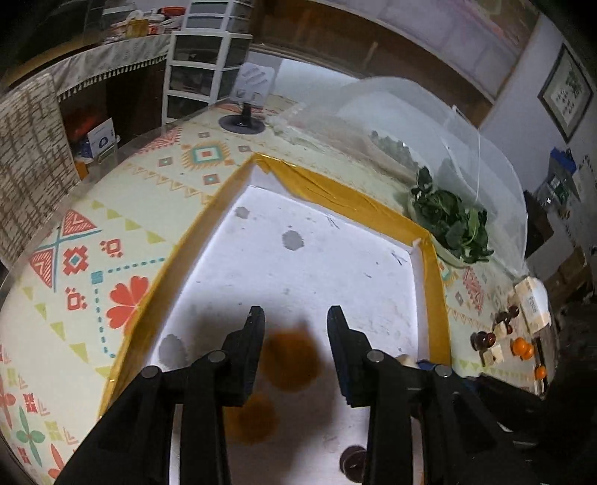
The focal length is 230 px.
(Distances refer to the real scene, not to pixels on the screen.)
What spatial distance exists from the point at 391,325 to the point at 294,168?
187 mm

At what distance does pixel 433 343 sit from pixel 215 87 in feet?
4.466

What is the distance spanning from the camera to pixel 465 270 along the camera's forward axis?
317mm

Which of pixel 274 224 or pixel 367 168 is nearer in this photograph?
pixel 274 224

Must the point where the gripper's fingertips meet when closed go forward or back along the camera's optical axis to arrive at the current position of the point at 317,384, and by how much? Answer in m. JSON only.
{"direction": "forward", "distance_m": 0.019}

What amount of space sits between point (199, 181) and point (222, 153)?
2.77 inches

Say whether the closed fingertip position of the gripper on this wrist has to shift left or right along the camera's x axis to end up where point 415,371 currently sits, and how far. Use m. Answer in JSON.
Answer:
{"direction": "right", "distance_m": 0.046}

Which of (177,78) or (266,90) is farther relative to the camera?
(177,78)

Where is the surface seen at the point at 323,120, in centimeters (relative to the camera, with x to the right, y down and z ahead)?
(4.7, -23.5, 35.6)

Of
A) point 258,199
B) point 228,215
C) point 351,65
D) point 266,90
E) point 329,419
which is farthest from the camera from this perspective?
point 351,65

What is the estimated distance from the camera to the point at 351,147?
0.388 metres

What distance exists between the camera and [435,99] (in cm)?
34.2

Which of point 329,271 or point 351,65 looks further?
point 351,65

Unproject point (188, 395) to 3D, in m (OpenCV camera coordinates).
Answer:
(-0.032, 0.042, 0.053)

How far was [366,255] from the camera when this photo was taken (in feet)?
0.801

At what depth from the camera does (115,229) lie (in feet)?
0.544

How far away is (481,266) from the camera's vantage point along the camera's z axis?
35.6 centimetres

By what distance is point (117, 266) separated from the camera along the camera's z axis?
0.149m

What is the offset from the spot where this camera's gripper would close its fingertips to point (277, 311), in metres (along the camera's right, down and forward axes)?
(-0.015, 0.011, 0.044)

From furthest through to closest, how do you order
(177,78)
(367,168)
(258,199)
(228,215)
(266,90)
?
1. (177,78)
2. (367,168)
3. (266,90)
4. (258,199)
5. (228,215)

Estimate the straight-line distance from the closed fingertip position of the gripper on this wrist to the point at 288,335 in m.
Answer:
0.046

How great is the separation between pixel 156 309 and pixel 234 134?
297 millimetres

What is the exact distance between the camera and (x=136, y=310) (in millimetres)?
138

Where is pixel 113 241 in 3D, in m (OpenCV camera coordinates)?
(-0.166, -0.011, 0.160)

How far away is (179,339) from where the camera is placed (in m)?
0.137

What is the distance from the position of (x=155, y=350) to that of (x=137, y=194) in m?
0.165

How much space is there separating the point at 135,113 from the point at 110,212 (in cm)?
151.5
